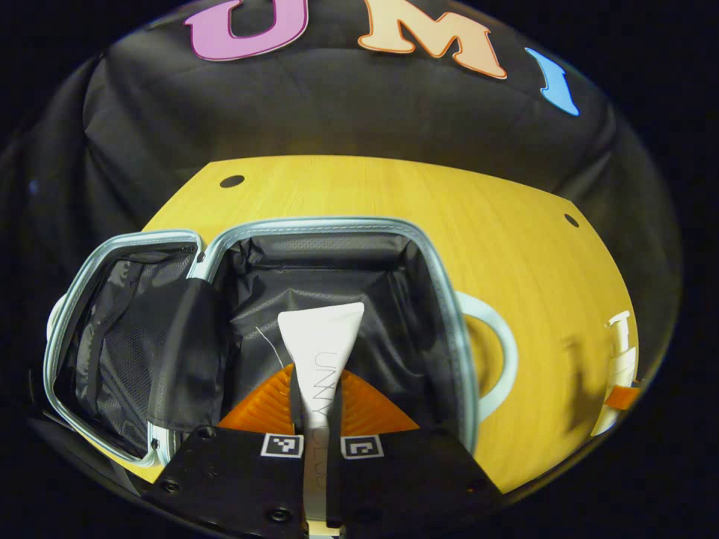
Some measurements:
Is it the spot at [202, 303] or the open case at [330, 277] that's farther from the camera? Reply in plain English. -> Of the spot at [202, 303] and the open case at [330, 277], the one farther from the camera is the open case at [330, 277].
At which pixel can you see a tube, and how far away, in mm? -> [320, 337], 130 millimeters
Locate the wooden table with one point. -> [368, 195]
